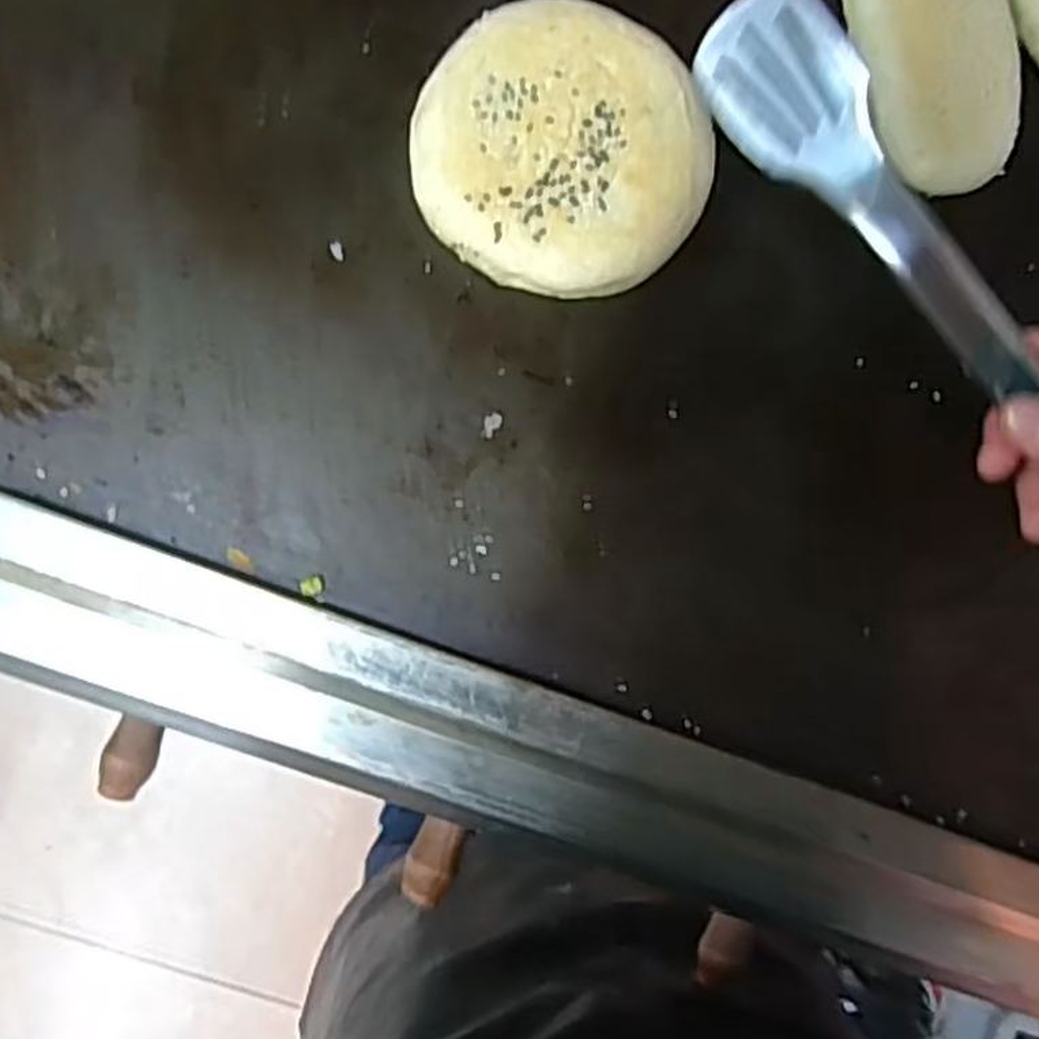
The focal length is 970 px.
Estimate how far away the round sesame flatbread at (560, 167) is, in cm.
40.0
